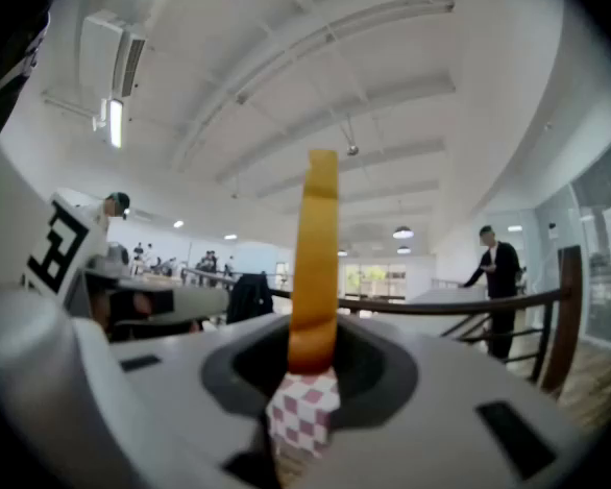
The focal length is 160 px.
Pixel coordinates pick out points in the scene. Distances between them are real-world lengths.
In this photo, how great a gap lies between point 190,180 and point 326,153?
505.1 cm

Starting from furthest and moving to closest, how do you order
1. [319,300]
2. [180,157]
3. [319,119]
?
[180,157]
[319,119]
[319,300]

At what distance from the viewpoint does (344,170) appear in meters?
3.274

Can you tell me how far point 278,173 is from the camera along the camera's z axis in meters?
3.727

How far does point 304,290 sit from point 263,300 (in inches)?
46.95

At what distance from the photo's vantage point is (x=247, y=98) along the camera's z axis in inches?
60.10

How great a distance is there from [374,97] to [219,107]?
7.170 ft

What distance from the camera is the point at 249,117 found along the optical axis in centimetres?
204.1

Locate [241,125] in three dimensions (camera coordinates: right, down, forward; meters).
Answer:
(-1.121, -2.036, 2.192)

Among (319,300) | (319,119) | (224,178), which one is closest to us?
(319,300)

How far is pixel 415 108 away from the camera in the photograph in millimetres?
1576

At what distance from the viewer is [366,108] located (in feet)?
5.517

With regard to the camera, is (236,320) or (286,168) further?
(286,168)

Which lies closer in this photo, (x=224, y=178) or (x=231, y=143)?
(x=231, y=143)

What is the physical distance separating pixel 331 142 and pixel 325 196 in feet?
10.526

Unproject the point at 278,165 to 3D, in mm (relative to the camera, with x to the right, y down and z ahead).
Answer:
(-628, -1844, 3381)

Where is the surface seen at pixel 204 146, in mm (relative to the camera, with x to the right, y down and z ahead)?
(-2063, -1968, 2549)

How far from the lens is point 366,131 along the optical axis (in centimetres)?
224.7

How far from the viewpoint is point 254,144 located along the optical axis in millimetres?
2702

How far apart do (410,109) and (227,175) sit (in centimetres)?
411.6

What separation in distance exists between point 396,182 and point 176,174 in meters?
5.704

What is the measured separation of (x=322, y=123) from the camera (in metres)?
2.087

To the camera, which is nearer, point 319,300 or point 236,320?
point 319,300
